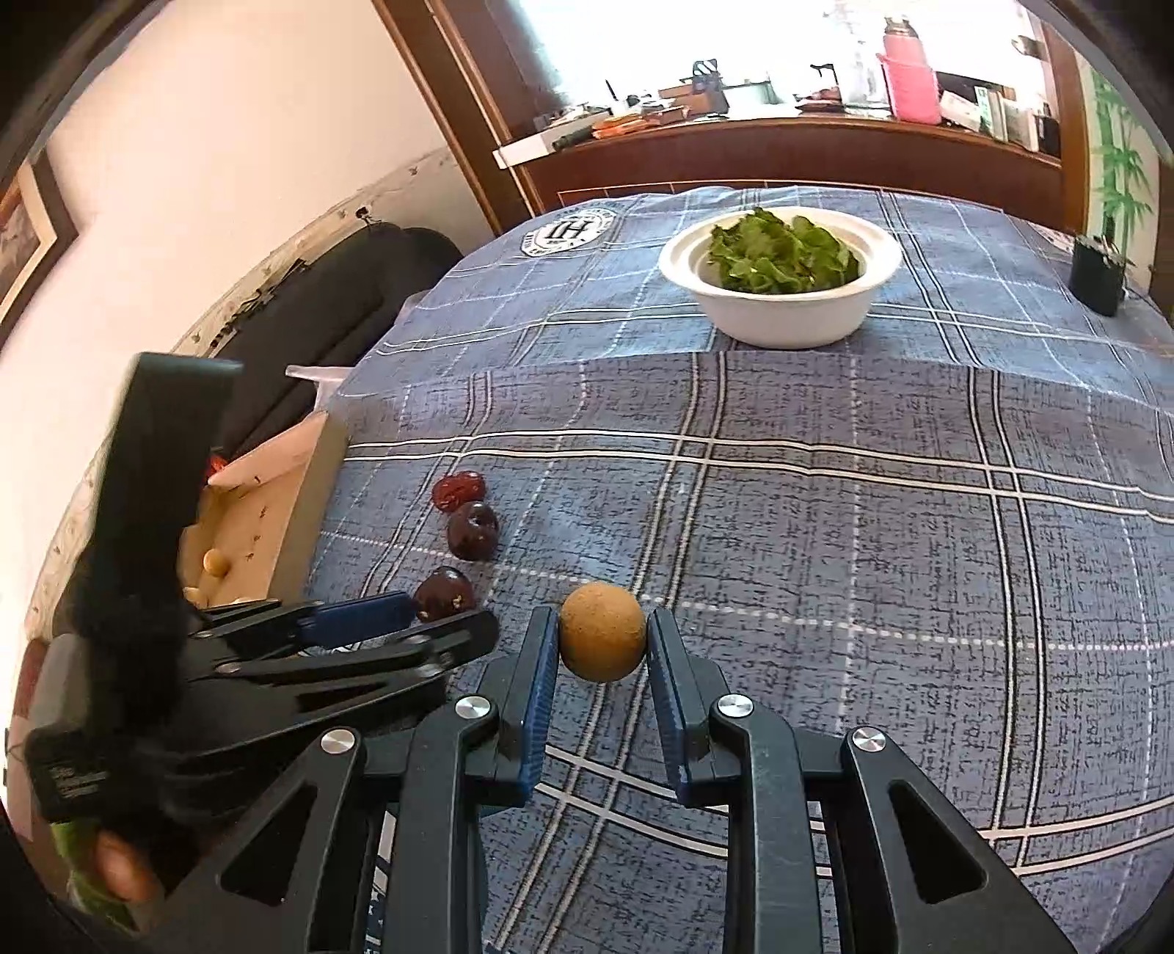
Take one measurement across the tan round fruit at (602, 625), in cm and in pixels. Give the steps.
Physical size: about 2.6 cm
Edge pixels: (602, 583), (602, 682)
Size in the image = 682 - 583 = 99 px
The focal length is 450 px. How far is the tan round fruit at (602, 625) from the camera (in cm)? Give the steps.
Distance = focal length * physical size / size in the image = 450 * 2.6 / 99 = 11.8 cm
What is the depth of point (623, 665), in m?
0.110
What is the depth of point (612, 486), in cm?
21.8
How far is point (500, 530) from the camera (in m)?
0.221
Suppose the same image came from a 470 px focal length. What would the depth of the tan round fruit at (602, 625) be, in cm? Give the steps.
Distance = focal length * physical size / size in the image = 470 * 2.6 / 99 = 12.3 cm
